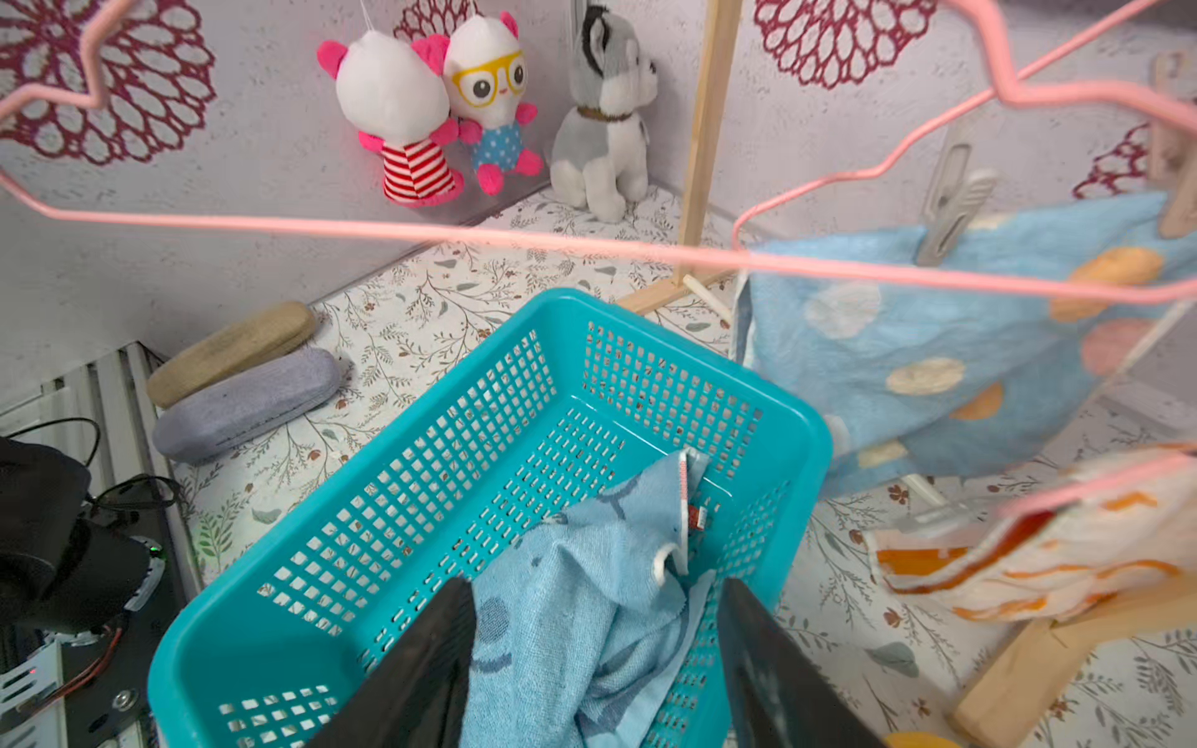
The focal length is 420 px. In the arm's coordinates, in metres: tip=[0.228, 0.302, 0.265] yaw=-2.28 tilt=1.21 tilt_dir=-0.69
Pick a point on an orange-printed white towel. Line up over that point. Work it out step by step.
Orange-printed white towel: pixel (1049, 562)
Going straight down, the gripper lands at: (615, 715)
Error right in the image ≈ 0.197 m
Error up in the image ≈ 0.041 m
Image right, in the arm's axes = (cos(yaw), sin(yaw)) = (cos(-2.28), sin(-2.28)) = (-0.651, -0.759)
Image up, in the arm's axes = (-sin(yaw), cos(yaw)) = (0.759, -0.651)
Move = error right × image right + error up × image up = 0.197 × (-0.651, -0.759) + 0.041 × (0.759, -0.651) = (-0.097, -0.176) m
Goal = tip + move = (0.228, 0.302) + (-0.097, -0.176) = (0.131, 0.126) m
Length of the move = √((-0.097)² + (-0.176)²) = 0.201 m
Lined up before moving (within 0.02 m)? 0.201 ≥ 0.02, so no
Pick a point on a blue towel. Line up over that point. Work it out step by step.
Blue towel: pixel (588, 616)
Going straight down, the gripper lands at: (615, 715)
Error right in the image ≈ -0.015 m
Error up in the image ≈ 0.045 m
Image right, in the arm's axes = (cos(yaw), sin(yaw)) = (cos(-2.28), sin(-2.28)) = (-0.651, -0.759)
Image up, in the arm's axes = (-sin(yaw), cos(yaw)) = (0.759, -0.651)
Move = error right × image right + error up × image up = -0.015 × (-0.651, -0.759) + 0.045 × (0.759, -0.651) = (0.044, -0.018) m
Goal = tip + move = (0.228, 0.302) + (0.044, -0.018) = (0.272, 0.284) m
Length of the move = √(0.044² + (-0.018)²) = 0.048 m
Lined up before moving (within 0.02 m)? 0.048 ≥ 0.02, so no
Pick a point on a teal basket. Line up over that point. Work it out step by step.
Teal basket: pixel (583, 391)
Going straight down, the gripper lands at: (615, 715)
Error right in the image ≈ -0.025 m
Error up in the image ≈ 0.247 m
Image right, in the arm's axes = (cos(yaw), sin(yaw)) = (cos(-2.28), sin(-2.28)) = (-0.651, -0.759)
Image up, in the arm's axes = (-sin(yaw), cos(yaw)) = (0.759, -0.651)
Move = error right × image right + error up × image up = -0.025 × (-0.651, -0.759) + 0.247 × (0.759, -0.651) = (0.204, -0.142) m
Goal = tip + move = (0.228, 0.302) + (0.204, -0.142) = (0.432, 0.160) m
Length of the move = √(0.204² + (-0.142)²) = 0.249 m
Lined up before moving (within 0.02 m)? 0.249 ≥ 0.02, so no
